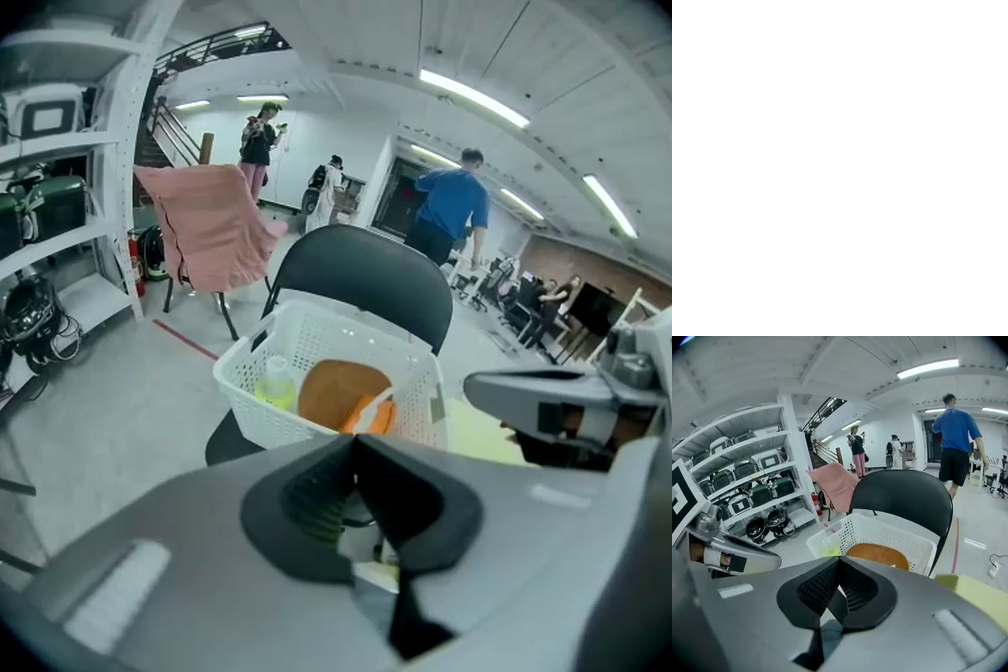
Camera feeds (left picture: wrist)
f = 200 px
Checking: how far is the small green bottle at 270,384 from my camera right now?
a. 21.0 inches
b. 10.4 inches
b. 10.4 inches
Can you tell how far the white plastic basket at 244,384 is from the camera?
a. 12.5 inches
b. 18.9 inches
a. 12.5 inches
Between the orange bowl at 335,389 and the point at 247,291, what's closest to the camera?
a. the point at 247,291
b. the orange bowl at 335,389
b. the orange bowl at 335,389
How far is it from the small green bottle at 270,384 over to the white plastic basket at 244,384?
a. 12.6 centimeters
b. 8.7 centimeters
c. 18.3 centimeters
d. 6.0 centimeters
b. 8.7 centimeters
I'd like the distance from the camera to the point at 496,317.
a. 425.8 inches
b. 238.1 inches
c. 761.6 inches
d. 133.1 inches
d. 133.1 inches
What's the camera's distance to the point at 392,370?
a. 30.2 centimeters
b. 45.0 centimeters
b. 45.0 centimeters
